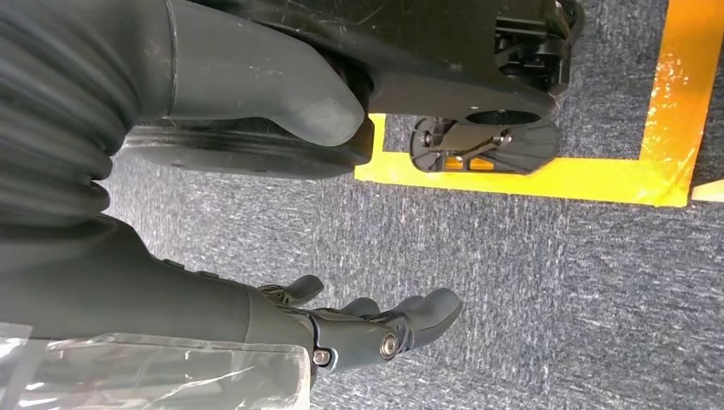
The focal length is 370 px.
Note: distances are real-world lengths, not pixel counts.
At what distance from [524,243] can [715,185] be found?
30.4cm

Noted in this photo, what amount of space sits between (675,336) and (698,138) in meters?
0.324

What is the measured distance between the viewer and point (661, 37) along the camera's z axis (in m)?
0.615

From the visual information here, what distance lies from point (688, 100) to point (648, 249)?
25.2cm

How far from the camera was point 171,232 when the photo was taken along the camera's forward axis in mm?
1421

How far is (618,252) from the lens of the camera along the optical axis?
2.104ft

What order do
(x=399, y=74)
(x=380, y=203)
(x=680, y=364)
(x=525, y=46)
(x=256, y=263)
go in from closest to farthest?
(x=399, y=74) < (x=525, y=46) < (x=680, y=364) < (x=380, y=203) < (x=256, y=263)

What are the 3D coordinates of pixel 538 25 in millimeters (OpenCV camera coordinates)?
(114, -119, 234)

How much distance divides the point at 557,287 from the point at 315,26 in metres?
0.711

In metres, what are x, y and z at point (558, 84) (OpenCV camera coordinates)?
(0.137, -0.087, 0.252)

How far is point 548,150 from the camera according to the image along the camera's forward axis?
694mm

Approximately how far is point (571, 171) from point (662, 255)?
0.200 meters

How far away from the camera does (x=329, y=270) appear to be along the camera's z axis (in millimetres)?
996

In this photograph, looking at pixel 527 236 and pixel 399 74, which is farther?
pixel 527 236

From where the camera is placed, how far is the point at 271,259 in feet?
3.664

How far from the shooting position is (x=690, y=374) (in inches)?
23.30

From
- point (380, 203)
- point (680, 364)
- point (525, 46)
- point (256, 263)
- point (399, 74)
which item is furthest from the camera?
point (256, 263)

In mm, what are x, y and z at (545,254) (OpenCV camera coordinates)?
(358, 85, 706)

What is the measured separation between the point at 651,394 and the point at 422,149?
0.606 meters

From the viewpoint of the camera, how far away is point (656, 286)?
613mm

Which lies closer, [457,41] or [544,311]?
[457,41]

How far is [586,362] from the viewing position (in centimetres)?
67.0

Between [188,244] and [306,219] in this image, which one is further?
[188,244]
